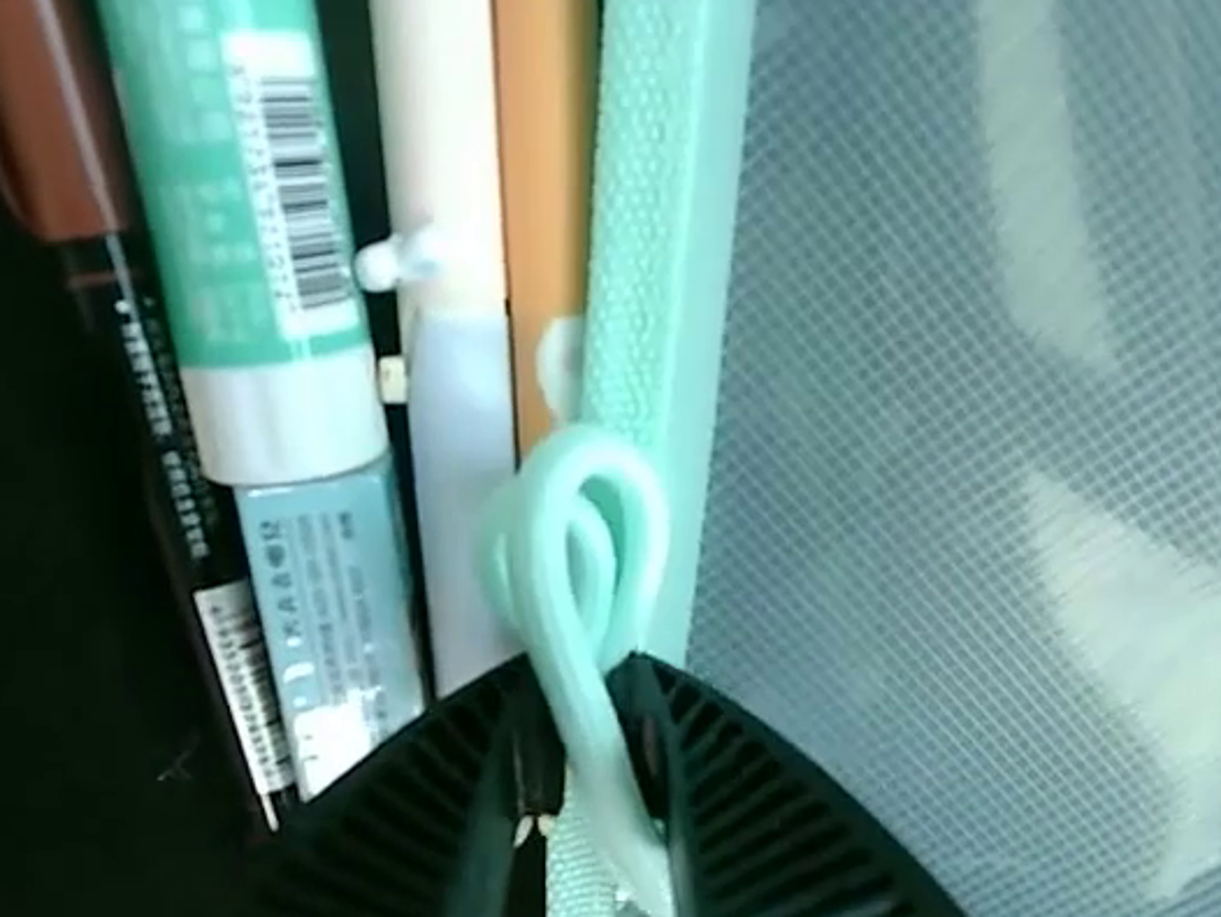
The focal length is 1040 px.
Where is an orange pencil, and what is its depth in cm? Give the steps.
Position in the image: (544, 170)
Endpoints: (502, 210), (588, 210)
Span in the image = 588 - 502 = 86 px
Actual span ≈ 1.1 cm
Distance from the camera = focal length × actual span / span in the image = 1040 × 1.1 / 86 = 13.3 cm
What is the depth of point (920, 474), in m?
0.16
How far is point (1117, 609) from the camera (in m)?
0.17
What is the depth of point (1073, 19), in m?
0.14
